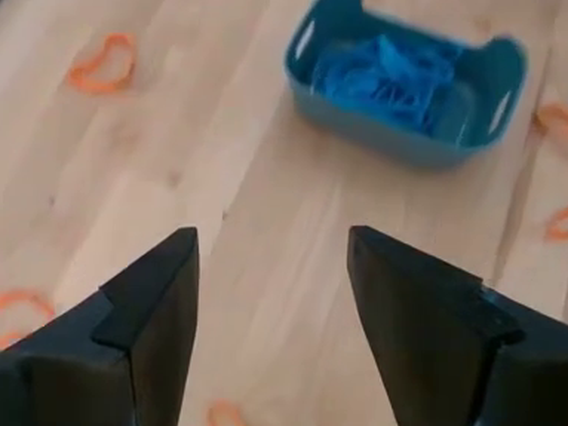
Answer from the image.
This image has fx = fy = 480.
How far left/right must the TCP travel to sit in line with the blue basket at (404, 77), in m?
right by 0.122 metres
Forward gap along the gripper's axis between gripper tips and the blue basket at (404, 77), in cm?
about 26.5 centimetres
